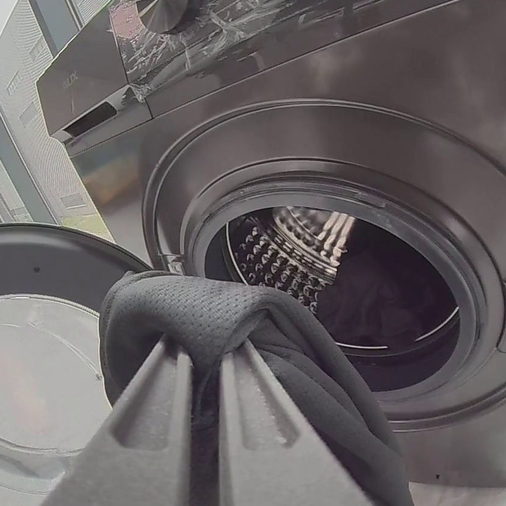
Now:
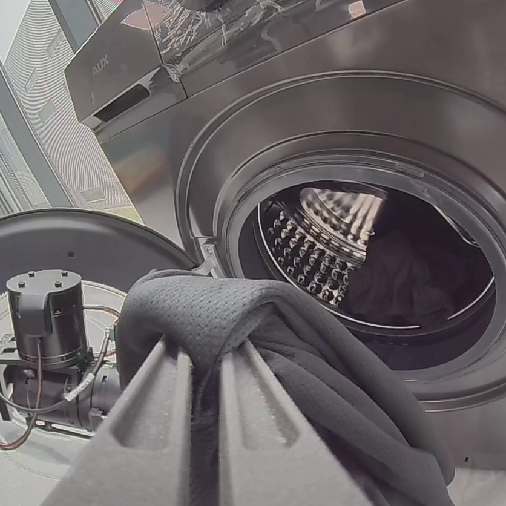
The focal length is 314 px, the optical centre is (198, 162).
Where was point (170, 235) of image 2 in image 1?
[138, 253]
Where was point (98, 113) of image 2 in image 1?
[68, 128]
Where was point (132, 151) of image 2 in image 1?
[101, 167]
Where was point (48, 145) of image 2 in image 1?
[27, 151]
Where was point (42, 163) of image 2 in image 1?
[20, 169]
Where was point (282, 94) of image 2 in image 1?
[245, 119]
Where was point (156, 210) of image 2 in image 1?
[124, 227]
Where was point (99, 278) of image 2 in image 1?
[65, 295]
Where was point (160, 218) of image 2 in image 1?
[128, 234]
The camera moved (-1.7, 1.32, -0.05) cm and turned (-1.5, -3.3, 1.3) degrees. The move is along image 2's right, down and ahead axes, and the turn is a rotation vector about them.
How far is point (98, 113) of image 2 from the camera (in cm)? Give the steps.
Same point in image 1: (68, 128)
Lens distortion: too large to triangulate
Depth by eye: about 40.4 cm
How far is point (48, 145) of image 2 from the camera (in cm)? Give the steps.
Same point in image 1: (27, 151)
Lens distortion: too large to triangulate
Depth by eye: about 228.0 cm
